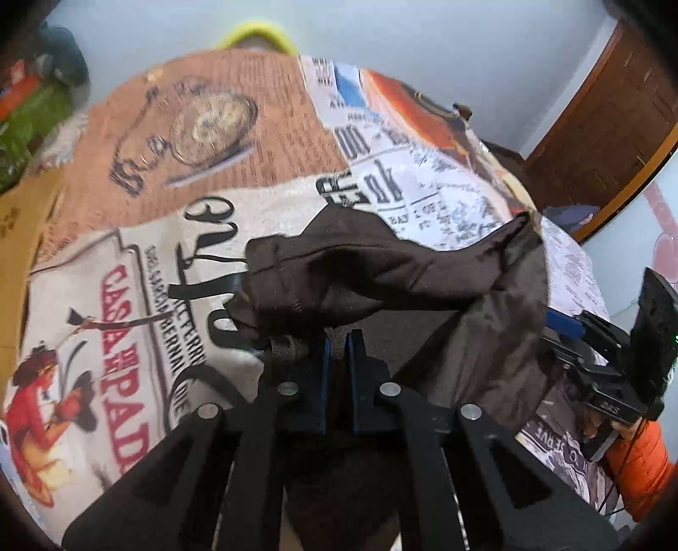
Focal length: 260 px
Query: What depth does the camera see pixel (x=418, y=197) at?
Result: 9.5 in
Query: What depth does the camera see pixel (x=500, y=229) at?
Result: 7.0 in
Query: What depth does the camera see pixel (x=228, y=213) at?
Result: 8.5 in
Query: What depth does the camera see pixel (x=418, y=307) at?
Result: 5.6 in
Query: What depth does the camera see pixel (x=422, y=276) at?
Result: 5.5 in
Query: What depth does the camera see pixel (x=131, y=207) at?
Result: 8.8 in
